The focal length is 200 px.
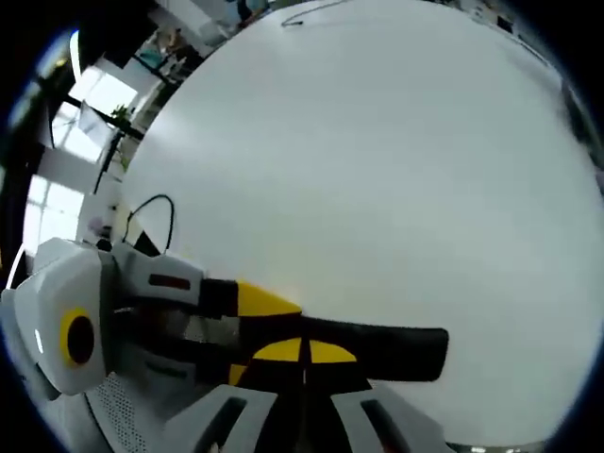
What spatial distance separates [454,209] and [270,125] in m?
0.204

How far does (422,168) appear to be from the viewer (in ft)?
0.422

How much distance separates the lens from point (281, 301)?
0.128m

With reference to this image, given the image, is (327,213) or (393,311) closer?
(393,311)

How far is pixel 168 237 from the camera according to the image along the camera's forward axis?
216mm

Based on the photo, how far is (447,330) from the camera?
0.099 meters

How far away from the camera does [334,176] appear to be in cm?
15.6

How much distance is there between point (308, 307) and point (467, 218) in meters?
0.137

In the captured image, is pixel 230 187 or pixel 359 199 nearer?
pixel 359 199

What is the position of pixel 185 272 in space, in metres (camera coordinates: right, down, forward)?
(-0.065, 0.016, 0.095)

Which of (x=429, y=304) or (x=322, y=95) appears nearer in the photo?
(x=429, y=304)

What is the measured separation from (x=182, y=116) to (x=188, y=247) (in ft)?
1.183

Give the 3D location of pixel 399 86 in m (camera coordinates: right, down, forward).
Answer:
(0.105, -0.170, 0.148)

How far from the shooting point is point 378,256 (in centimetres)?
13.1

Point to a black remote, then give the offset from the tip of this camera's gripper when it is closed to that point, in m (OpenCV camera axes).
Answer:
[387, 344], offset (0.039, 0.006, -0.026)

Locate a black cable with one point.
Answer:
(172,217)

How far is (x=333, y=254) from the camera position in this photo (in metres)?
0.143

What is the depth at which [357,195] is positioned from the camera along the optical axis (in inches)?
5.72

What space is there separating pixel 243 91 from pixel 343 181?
10.30 inches
